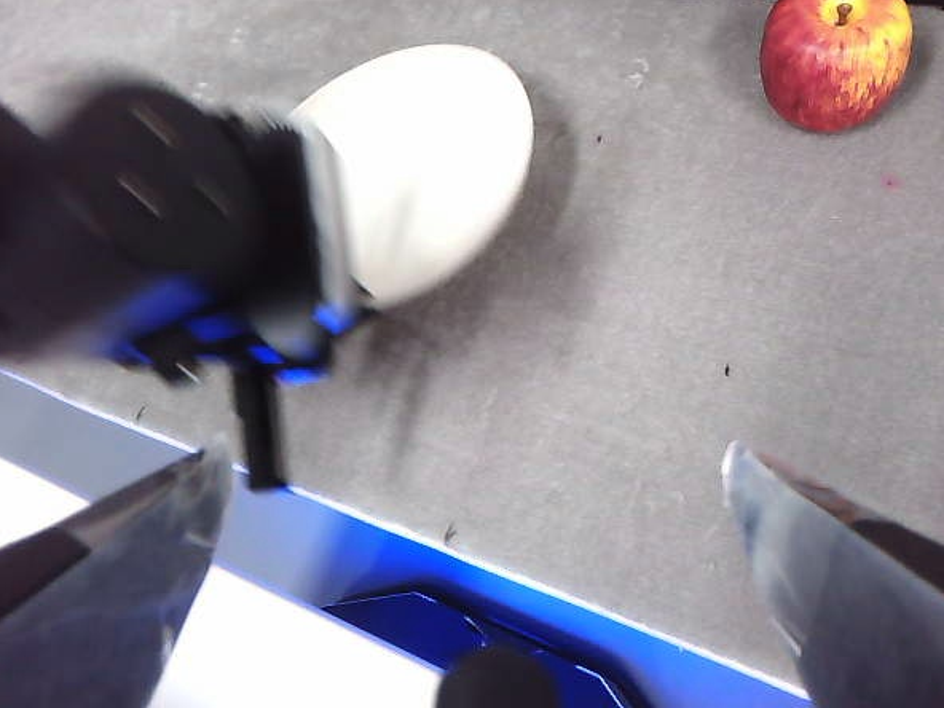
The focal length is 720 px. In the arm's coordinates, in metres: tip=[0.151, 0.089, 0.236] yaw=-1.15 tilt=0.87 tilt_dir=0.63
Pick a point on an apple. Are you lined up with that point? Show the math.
Apple: at (837, 51)
Where the gripper would land if it went straight down: (600, 602)
Offset right in the image ≈ 0.135 m
Offset up in the image ≈ 0.235 m
Image right, in the arm's axes = (cos(yaw), sin(yaw)) = (cos(-1.15), sin(-1.15)) = (0.408, -0.913)
Image up, in the arm's axes = (-sin(yaw), cos(yaw)) = (0.913, 0.408)
Move = offset right × image right + offset up × image up = 0.135 × (0.408, -0.913) + 0.235 × (0.913, 0.408) = (0.270, -0.027) m
New position = tip + move = (0.151, 0.089) + (0.270, -0.027) = (0.421, 0.062) m
Distance to move = √(0.270² + (-0.027)²) = 0.271 m
Lined up (within 0.02 m)? 0.271 ≥ 0.02, so no
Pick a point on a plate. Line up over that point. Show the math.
Plate: at (432, 158)
Where the gripper would land if it went straight down: (600, 602)
Offset right in the image ≈ -0.088 m
Offset up in the image ≈ 0.268 m
Image right, in the arm's axes = (cos(yaw), sin(yaw)) = (cos(-1.15), sin(-1.15)) = (0.408, -0.913)
Image up, in the arm's axes = (-sin(yaw), cos(yaw)) = (0.913, 0.408)
Move = offset right × image right + offset up × image up = -0.088 × (0.408, -0.913) + 0.268 × (0.913, 0.408) = (0.209, 0.190) m
New position = tip + move = (0.151, 0.089) + (0.209, 0.190) = (0.360, 0.279) m
Distance to move = √(0.209² + 0.190²) = 0.282 m
Lined up already (within 0.02 m)? 0.282 ≥ 0.02, so no
